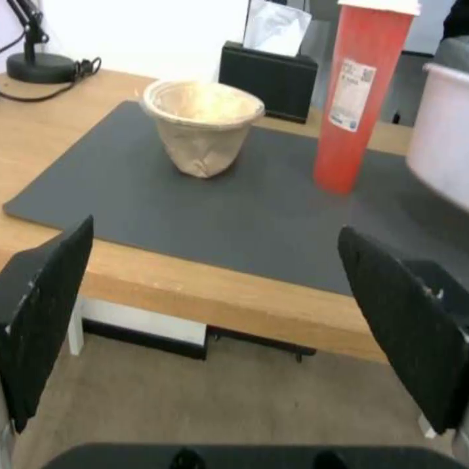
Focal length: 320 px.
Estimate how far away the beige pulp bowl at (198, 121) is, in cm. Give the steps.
Physical size ≈ 12.9 cm
Edge pixels: (147, 88), (240, 148)
Size in pixels = √((240 - 147)² + (148 - 88)²) = 111 px
Distance from the camera = focal length · physical size / size in pixels = 320 · 12.9 / 111 = 37.2 cm
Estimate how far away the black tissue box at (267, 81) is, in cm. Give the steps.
Physical size ≈ 19.6 cm
Edge pixels: (220, 71), (312, 91)
Size in pixels = √((312 - 220)² + (91 - 71)²) = 94 px
Distance from the camera = focal length · physical size / size in pixels = 320 · 19.6 / 94 = 66.7 cm
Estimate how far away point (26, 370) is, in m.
0.08
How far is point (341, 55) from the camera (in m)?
0.38
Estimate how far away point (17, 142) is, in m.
0.43
